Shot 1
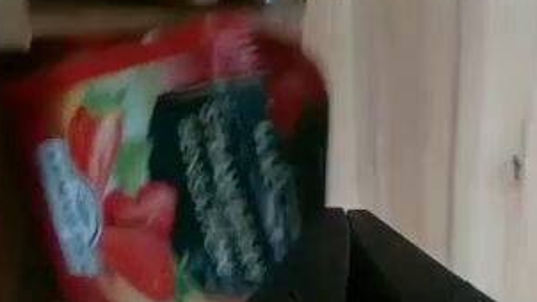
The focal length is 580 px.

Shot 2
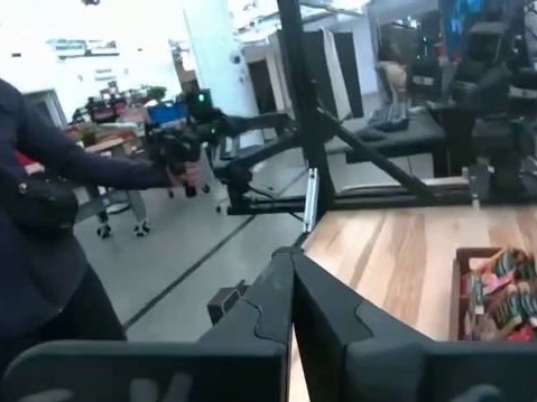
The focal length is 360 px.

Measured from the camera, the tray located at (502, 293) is 36.7 centimeters away.
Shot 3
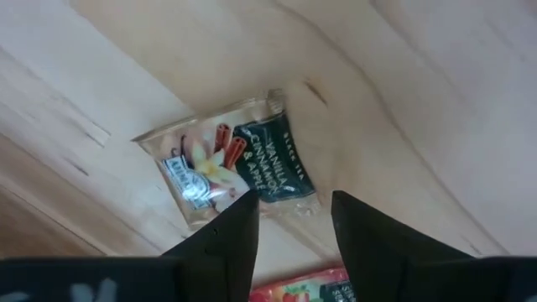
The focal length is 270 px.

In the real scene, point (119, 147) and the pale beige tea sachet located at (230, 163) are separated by 6.6 centimeters, point to point.
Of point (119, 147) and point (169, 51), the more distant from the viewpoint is point (119, 147).
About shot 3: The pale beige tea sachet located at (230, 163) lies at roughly 12.8 centimeters from the camera.
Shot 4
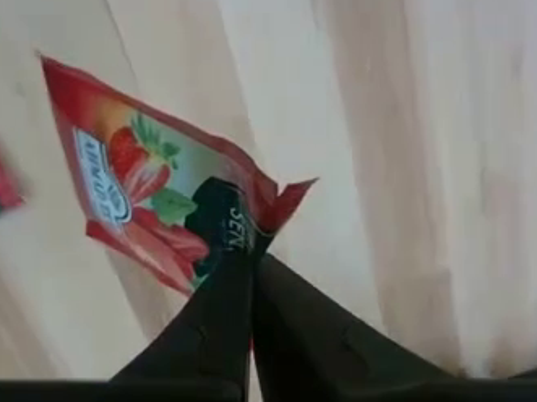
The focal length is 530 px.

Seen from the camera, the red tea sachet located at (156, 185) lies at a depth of 11.6 centimeters.
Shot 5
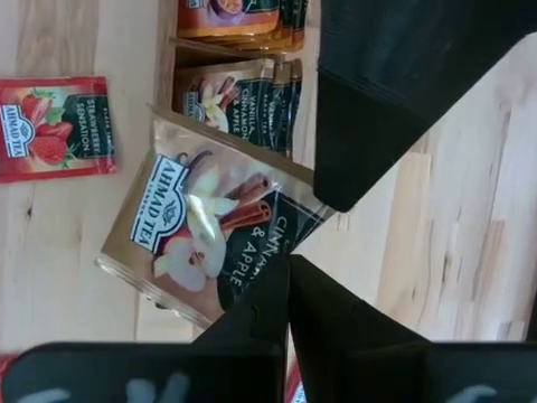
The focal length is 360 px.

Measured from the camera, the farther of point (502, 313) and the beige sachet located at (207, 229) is point (502, 313).
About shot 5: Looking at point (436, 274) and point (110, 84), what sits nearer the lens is point (110, 84).
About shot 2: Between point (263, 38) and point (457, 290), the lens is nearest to point (457, 290).
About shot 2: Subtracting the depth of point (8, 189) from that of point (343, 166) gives 54.6 centimeters.
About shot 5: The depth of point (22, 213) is 23.5 centimeters.
